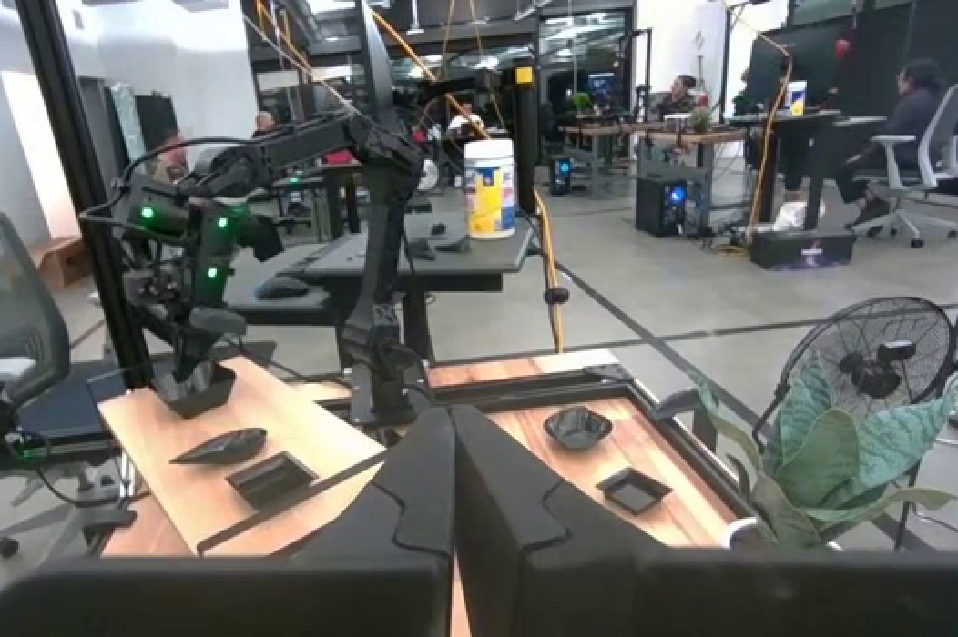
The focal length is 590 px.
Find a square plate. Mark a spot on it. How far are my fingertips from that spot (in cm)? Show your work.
Where the fingertips would meet: pixel (451, 432), depth ≈ 10.9 cm
Square plate: pixel (636, 492), depth ≈ 68.3 cm
Forward = object depth - fingertip depth = 68.3 - 10.9 = 57.4 cm
Right of the fingertips ≈ 27.1 cm
Down from the fingertips ≈ 16.8 cm
Distance = √(forward² + right² + down²) = √(57.4² + 27.1² + 16.8²) = 65.7 cm
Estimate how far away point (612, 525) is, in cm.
6.4
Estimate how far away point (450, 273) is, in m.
1.179
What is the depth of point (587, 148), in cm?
647.2
